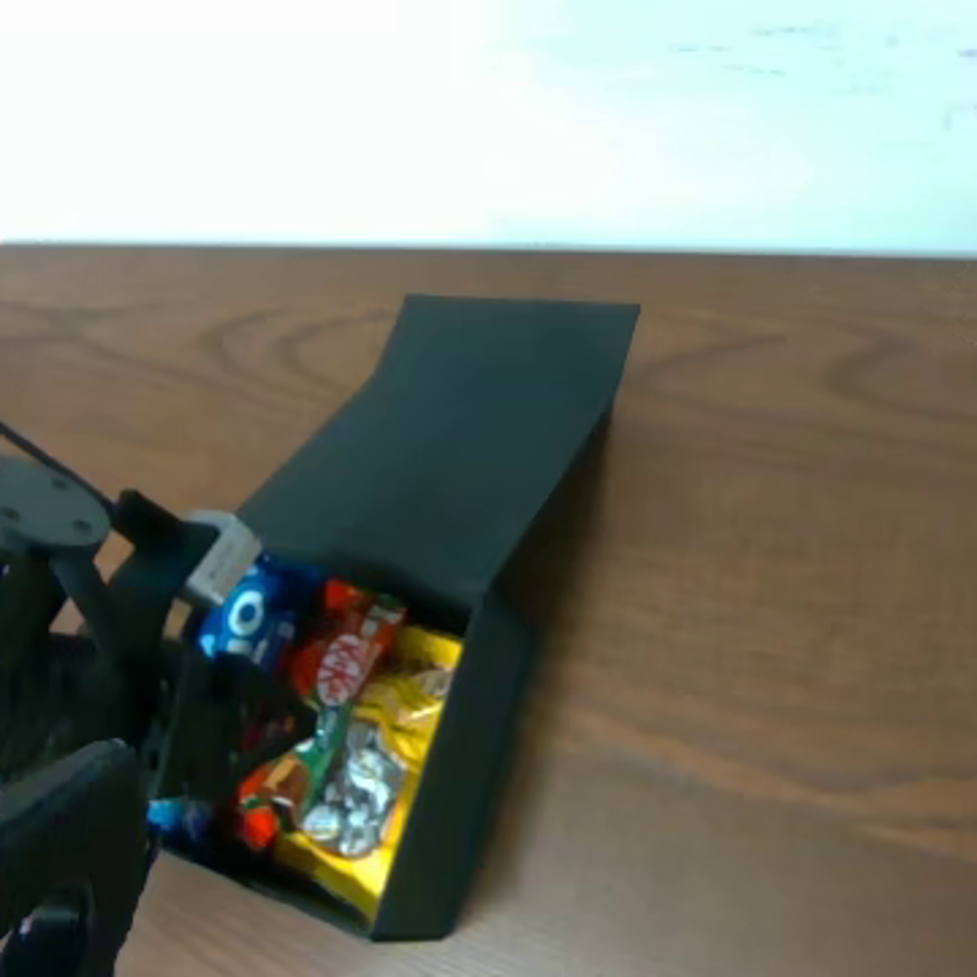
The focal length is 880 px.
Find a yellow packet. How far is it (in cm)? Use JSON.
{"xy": [343, 842], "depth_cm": 47.5}
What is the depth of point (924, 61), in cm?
46.2
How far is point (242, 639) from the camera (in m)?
0.530
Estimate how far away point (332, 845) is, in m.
0.478
